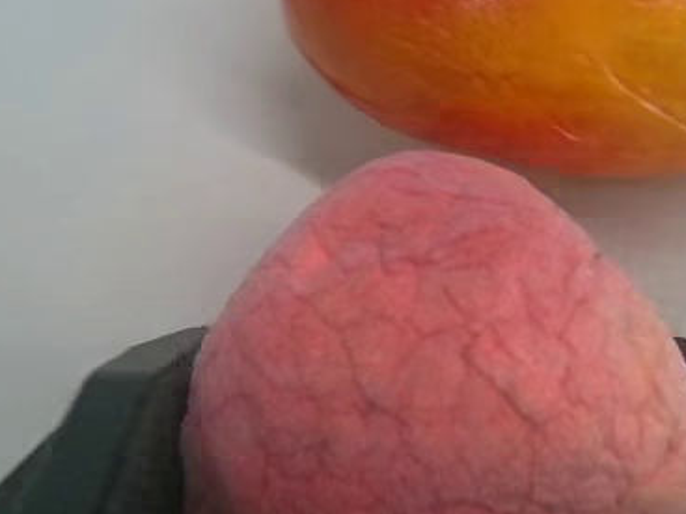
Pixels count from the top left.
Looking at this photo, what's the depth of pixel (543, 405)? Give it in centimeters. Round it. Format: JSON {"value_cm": 6}
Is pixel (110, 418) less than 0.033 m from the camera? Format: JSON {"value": false}
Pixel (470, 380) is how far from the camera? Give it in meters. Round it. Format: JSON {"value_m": 0.06}
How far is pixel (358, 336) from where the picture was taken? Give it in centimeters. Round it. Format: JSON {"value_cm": 6}
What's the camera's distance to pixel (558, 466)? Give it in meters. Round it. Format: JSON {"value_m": 0.06}
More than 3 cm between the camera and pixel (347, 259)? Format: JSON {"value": true}
